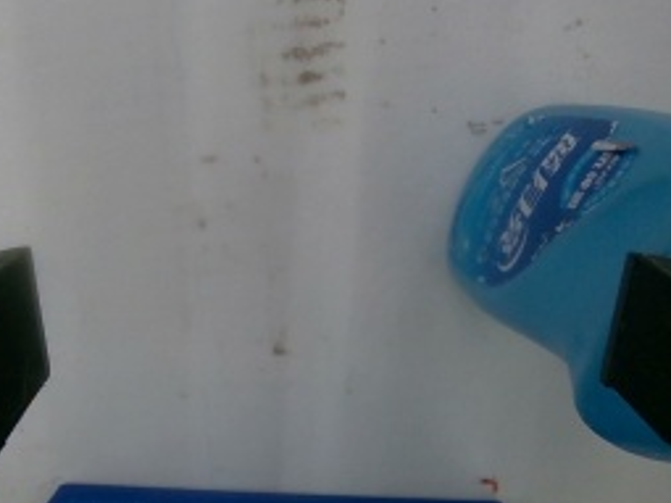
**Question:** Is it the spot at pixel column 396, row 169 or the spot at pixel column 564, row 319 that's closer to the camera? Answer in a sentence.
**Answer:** Between the spot at pixel column 396, row 169 and the spot at pixel column 564, row 319, the lens is nearest to the spot at pixel column 564, row 319.

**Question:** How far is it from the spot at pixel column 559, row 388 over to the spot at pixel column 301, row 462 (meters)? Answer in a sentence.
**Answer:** The estimated distance from the spot at pixel column 301, row 462 to the spot at pixel column 559, row 388 is 0.139 m.

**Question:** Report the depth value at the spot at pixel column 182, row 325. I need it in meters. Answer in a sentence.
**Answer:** Relative to the camera, the spot at pixel column 182, row 325 sits at a depth of 0.289 m.

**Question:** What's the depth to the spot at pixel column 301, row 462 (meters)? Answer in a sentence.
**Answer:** The image puts the spot at pixel column 301, row 462 at a depth of 0.310 m.

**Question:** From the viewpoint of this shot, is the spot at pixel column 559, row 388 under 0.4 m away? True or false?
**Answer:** True

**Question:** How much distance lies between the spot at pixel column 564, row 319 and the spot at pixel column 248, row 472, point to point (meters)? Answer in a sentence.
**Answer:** Between the spot at pixel column 564, row 319 and the spot at pixel column 248, row 472, the distance is 0.212 m.

